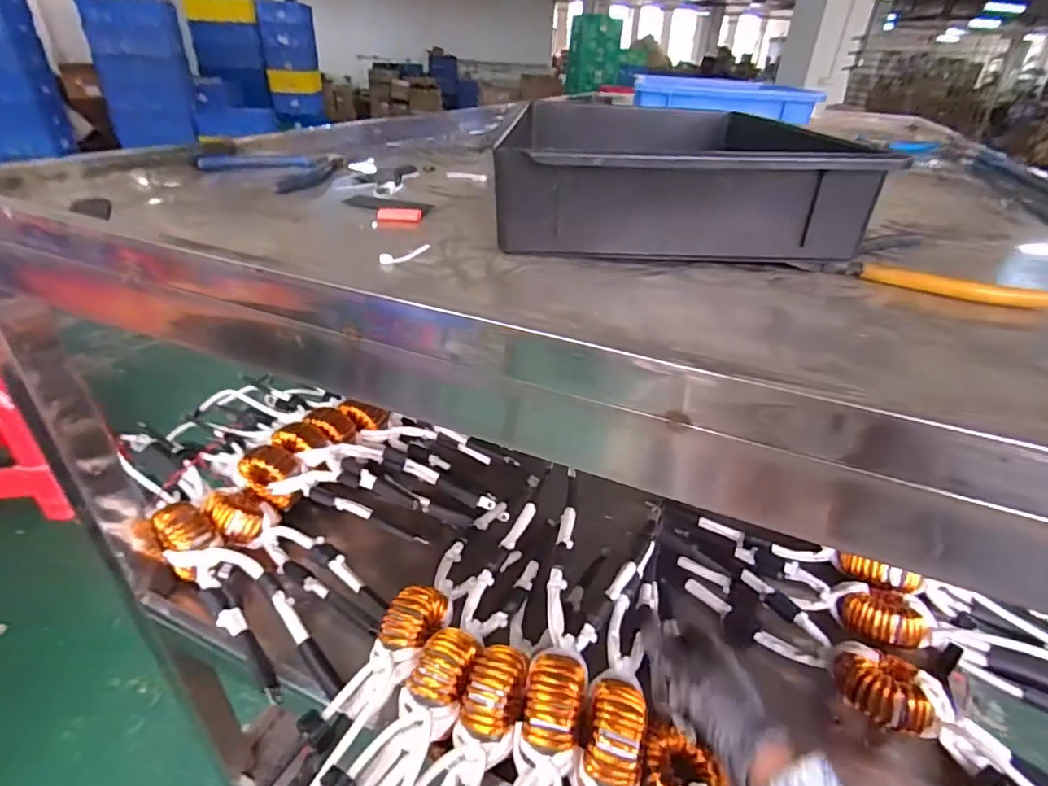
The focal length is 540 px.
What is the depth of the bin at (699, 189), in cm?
46.7
